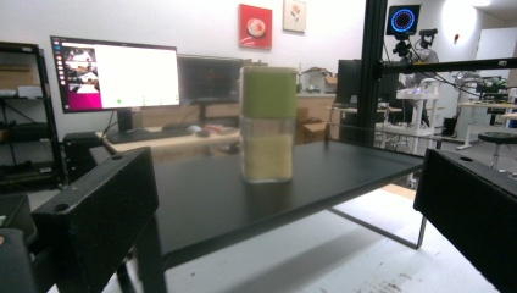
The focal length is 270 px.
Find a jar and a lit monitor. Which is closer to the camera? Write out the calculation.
Jar: at (268, 125), depth ~ 28.4 cm
Lit monitor: at (116, 72), depth ~ 141.4 cm
Depths: 28.4 < 141.4
Closer: jar
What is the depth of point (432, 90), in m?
2.459
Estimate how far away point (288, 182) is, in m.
0.300
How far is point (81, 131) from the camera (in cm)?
262.1
